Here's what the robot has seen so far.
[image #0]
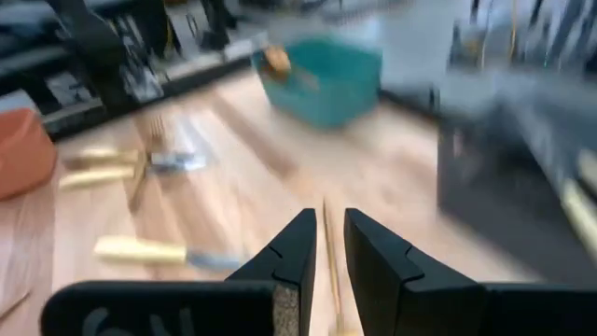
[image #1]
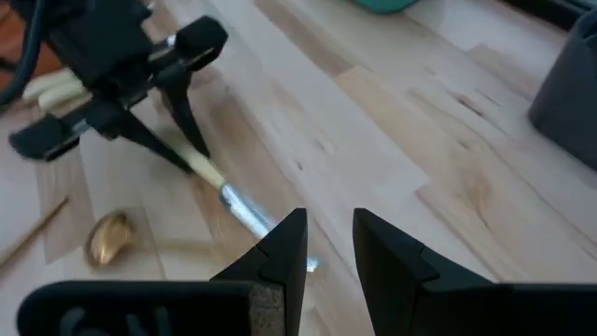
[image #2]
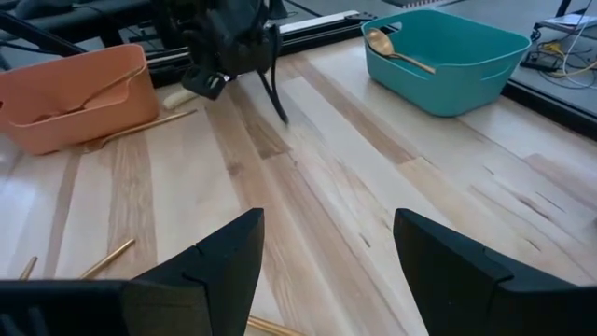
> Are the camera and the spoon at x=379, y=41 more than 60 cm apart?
No
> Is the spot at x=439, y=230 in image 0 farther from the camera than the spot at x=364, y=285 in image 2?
Yes
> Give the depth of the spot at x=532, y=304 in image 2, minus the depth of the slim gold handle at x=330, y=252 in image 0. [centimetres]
-24.6 cm
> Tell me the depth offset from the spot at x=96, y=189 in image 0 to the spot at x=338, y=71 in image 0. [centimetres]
12.7 cm
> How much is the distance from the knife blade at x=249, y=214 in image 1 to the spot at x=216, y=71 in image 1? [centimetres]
19.2 cm
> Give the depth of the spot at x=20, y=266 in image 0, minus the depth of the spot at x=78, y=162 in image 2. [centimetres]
-6.3 cm
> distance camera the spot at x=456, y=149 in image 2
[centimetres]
36.0 cm
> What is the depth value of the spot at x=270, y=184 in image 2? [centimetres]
34.2 cm
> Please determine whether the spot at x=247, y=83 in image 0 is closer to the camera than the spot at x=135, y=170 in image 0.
No
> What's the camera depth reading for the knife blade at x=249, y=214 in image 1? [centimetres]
25.4 cm
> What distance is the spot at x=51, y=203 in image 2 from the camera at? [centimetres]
34.6 cm
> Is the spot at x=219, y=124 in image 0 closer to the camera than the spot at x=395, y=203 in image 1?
No
